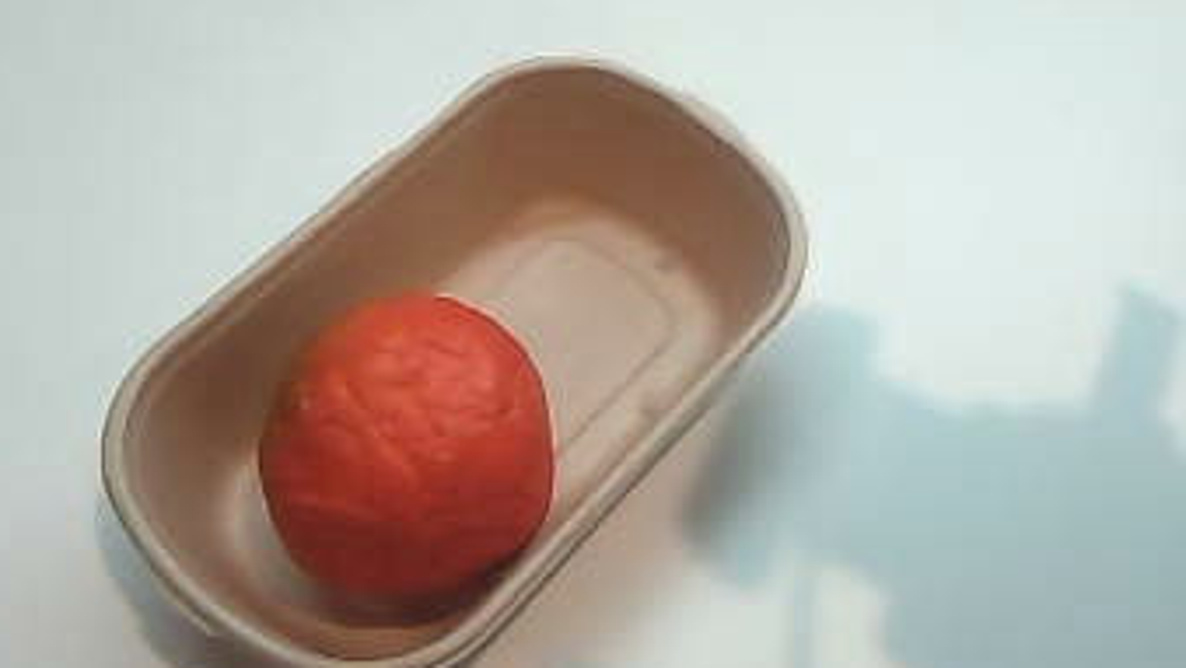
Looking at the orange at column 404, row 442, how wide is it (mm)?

Around 69 mm.

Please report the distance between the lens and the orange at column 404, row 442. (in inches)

Around 14 in.

